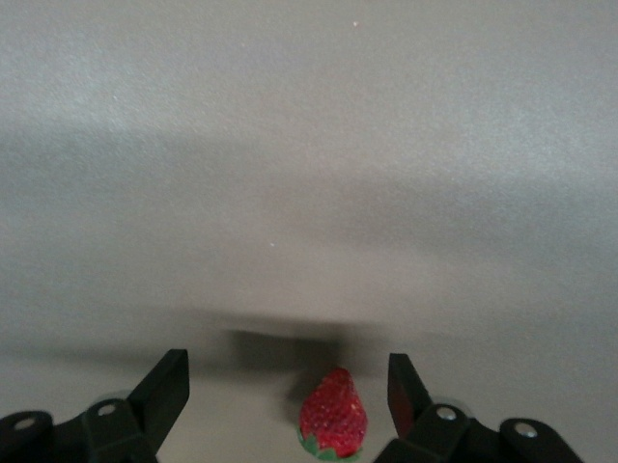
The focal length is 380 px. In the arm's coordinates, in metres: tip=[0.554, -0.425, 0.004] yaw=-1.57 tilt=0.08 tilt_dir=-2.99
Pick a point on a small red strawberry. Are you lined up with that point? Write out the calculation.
Small red strawberry: pixel (333, 417)
Going straight down, the gripper lands at: (289, 365)
Error right in the image ≈ 0.019 m
Error up in the image ≈ -0.012 m
Image right, in the arm's axes = (cos(yaw), sin(yaw)) = (cos(-1.57), sin(-1.57)) = (0.001, -1.000)
Image up, in the arm's axes = (-sin(yaw), cos(yaw)) = (1.000, 0.001)
Move = error right × image right + error up × image up = 0.019 × (0.001, -1.000) + (-0.012) × (1.000, 0.001) = (-0.012, -0.019) m
New position = tip + move = (0.554, -0.425) + (-0.012, -0.019) = (0.542, -0.444) m
Distance to move = √((-0.012)² + (-0.019)²) = 0.022 m
Lined up (within 0.02 m)? 0.022 ≥ 0.02, so no
